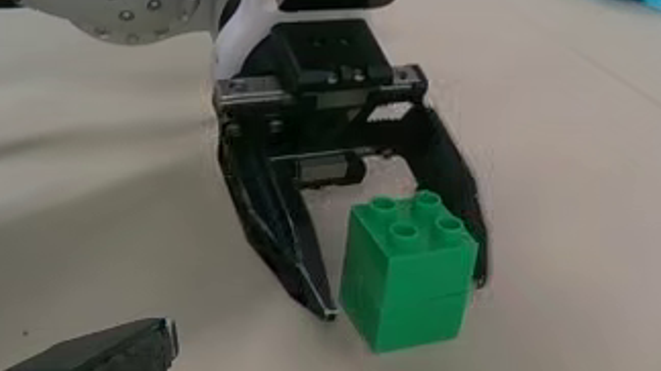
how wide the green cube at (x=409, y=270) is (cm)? ~4.0 cm.
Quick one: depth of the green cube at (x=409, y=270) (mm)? ~239 mm.
